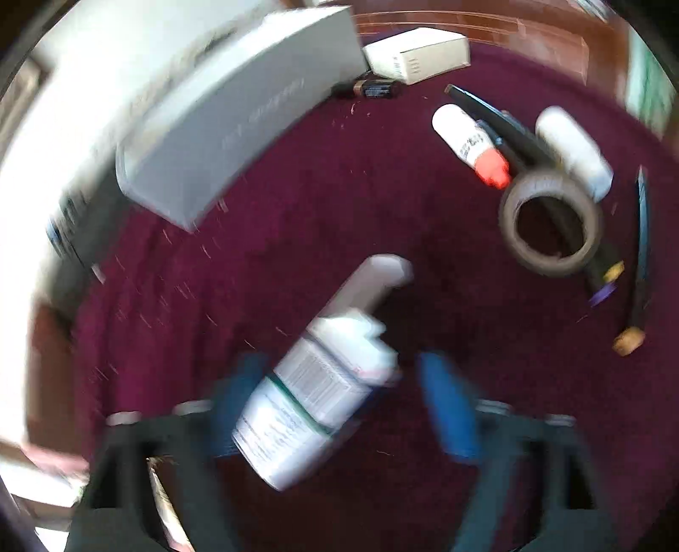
The spot at (359, 103) has a depth from the camera of 0.214m.
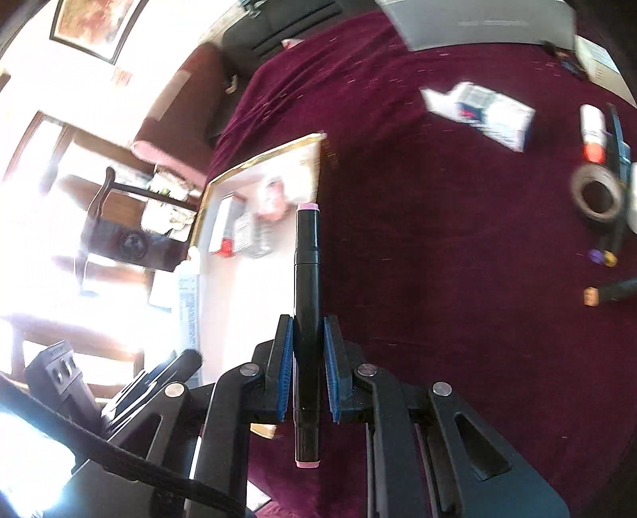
The spot at (392, 167) has a depth from the camera of 0.217m.
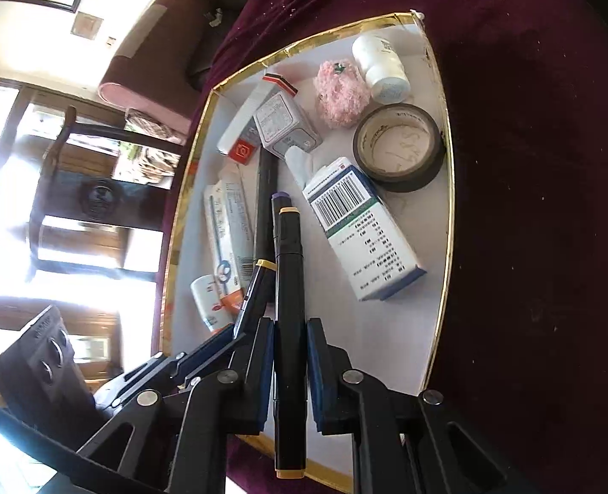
The spot at (370, 414) has a depth from the camera of 0.061m.
